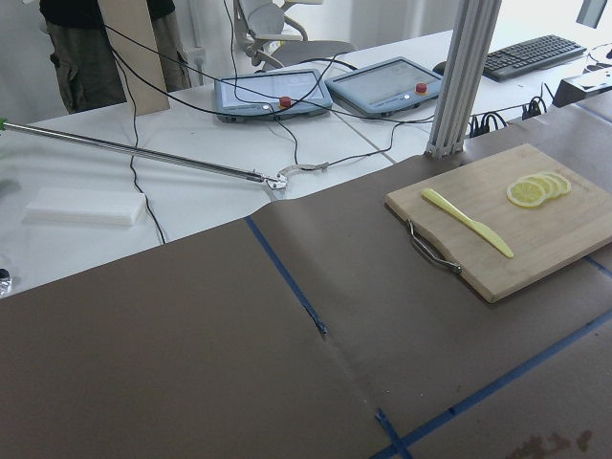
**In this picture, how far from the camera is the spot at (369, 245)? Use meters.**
0.654

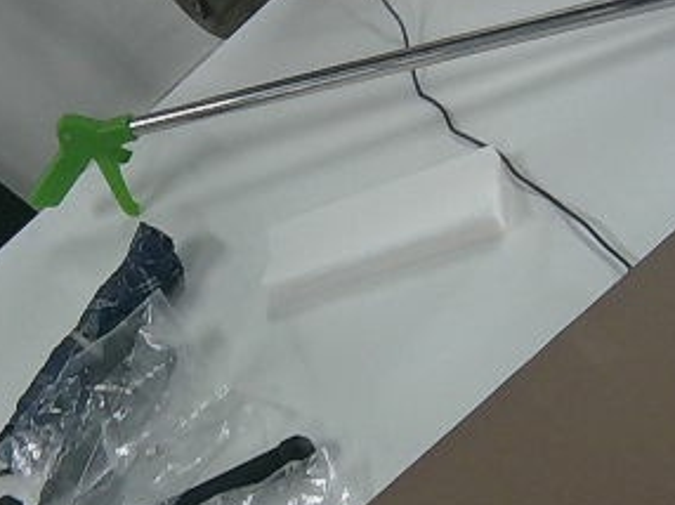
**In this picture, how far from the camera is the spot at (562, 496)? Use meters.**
0.409

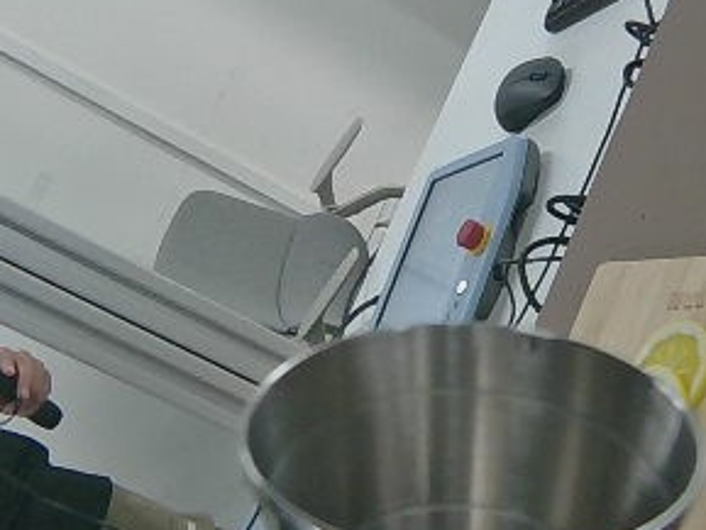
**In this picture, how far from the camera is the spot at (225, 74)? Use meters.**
2.642

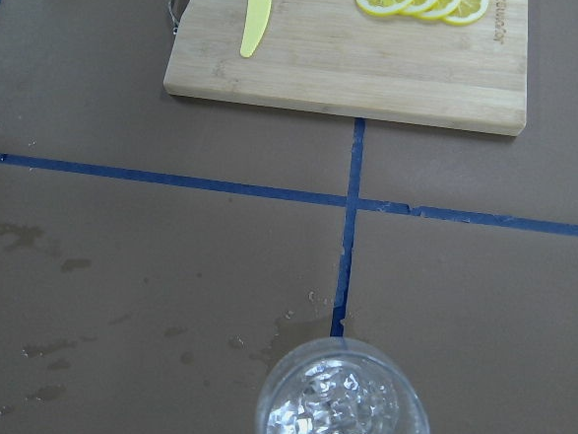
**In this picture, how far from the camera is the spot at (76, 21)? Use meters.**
0.474

